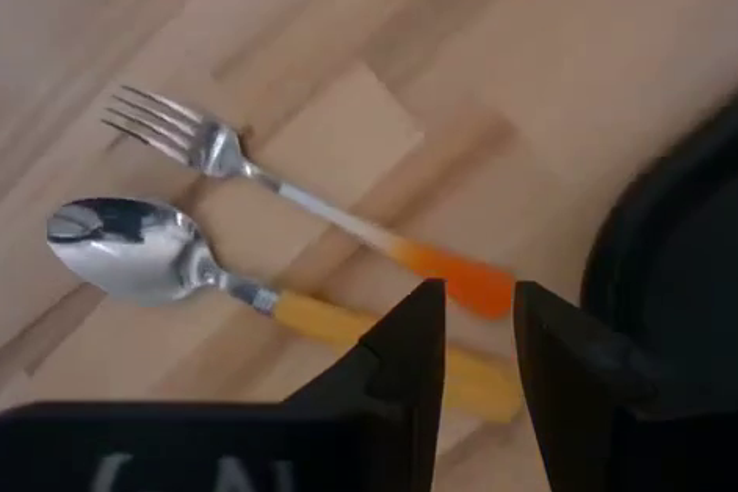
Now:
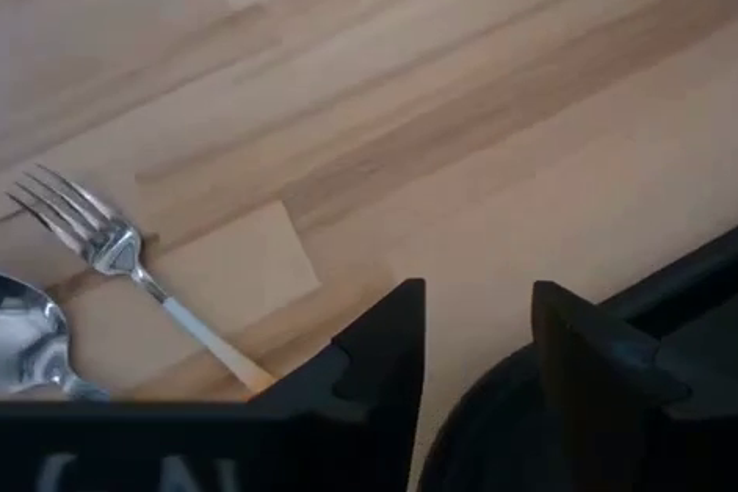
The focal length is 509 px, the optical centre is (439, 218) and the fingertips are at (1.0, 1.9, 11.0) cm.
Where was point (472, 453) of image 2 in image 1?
[627, 268]
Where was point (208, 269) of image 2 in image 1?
[312, 148]
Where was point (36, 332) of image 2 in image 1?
[179, 243]
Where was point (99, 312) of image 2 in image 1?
[225, 212]
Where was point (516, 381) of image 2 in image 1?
[645, 205]
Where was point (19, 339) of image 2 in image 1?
[167, 251]
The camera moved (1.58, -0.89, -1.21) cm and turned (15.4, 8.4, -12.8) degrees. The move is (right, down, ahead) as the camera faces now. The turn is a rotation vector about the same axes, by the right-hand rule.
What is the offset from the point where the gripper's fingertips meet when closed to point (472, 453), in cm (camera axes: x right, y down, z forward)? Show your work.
Match in image 1: (627, 268)
Lens distortion: small
Corrected for the turn = (627, 268) rotated by (-15.4, -8.4, 12.8) degrees = (525, 442)
Disparity in x = 525 - 472 = 53 px
Pixels from centre = 525 - 439 = 86 px
Depth = (focal length * move right - pixels from centre * move ahead) / disparity = (509 * 1.58 - 86 * (-1.21)) / 53 = (804.22 - (-104.06)) / 53 = 908.28 / 53 = 17.1 cm
Right of the camera = (x - centre x) * depth / focal length = (472 - 439) * 17.1 / 509 = 1.1 cm
Down from the camera = (y - centre y) * depth / focal length = (453 - 218) * 17.1 / 509 = 7.9 cm
Offset = (right, down, depth) - fingertips = (1.1, 7.9, 17.1) - (1.0, 1.9, 11.0) = (0.1, 6.0, 6.1) cm
If I closed now, would that point be between the fingertips? no
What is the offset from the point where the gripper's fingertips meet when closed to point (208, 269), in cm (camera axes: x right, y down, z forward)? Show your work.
Match in image 1: (312, 148)
Lens distortion: small
Corrected for the turn = (312, 148) rotated by (-15.4, -8.4, 12.8) degrees = (235, 248)
Disparity in x = 235 - 208 = 27 px
Pixels from centre = 235 - 439 = -204 px
Depth = (focal length * move right - pixels from centre * move ahead) / disparity = (509 * 1.58 - (-204) * (-1.21)) / 27 = (804.22 - 246.84) / 27 = 557.38 / 27 = 20.6 cm
Right of the camera = (x - centre x) * depth / focal length = (208 - 439) * 20.6 / 509 = -9.3 cm
Down from the camera = (y - centre y) * depth / focal length = (269 - 218) * 20.6 / 509 = 2.1 cm
Offset = (right, down, depth) - fingertips = (-9.3, 2.1, 20.6) - (1.0, 1.9, 11.0) = (-10.3, 0.2, 9.6) cm
If I closed now, would that point be between the fingertips? no
